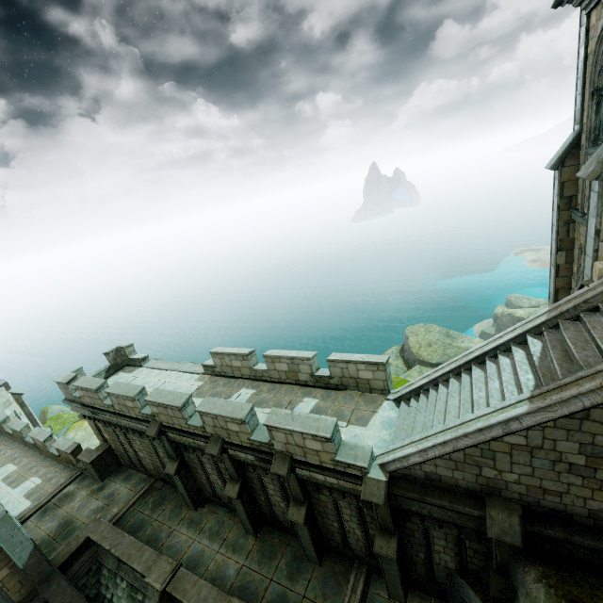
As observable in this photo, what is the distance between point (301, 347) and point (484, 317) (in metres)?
39.7

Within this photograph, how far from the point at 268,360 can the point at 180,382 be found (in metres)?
5.59

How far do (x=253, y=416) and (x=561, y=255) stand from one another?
12757 millimetres

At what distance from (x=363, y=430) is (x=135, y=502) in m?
12.9

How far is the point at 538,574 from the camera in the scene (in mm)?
6332

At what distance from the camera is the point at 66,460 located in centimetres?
1831

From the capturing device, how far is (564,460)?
5699 mm

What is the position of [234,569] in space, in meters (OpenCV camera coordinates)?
(-2.49, 9.90, 11.13)

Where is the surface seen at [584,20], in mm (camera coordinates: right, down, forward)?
(8532, -8475, 9086)

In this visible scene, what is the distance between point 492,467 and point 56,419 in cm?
5322

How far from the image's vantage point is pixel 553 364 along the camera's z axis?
654cm

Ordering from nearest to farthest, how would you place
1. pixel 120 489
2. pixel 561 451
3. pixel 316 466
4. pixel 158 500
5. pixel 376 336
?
1. pixel 561 451
2. pixel 316 466
3. pixel 158 500
4. pixel 120 489
5. pixel 376 336

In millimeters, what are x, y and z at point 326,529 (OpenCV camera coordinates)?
(870, 7924, 10500)

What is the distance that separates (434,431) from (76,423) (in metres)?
49.2

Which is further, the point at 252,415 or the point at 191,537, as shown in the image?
the point at 191,537

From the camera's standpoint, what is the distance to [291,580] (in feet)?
34.1

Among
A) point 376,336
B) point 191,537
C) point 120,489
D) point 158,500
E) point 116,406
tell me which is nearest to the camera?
point 191,537

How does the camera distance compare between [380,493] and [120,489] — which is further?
[120,489]

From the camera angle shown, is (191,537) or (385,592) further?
(191,537)

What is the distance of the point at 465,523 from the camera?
7.15 metres

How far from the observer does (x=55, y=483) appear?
58.3 feet

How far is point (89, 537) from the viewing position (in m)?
13.0

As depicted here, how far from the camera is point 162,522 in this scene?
13609mm
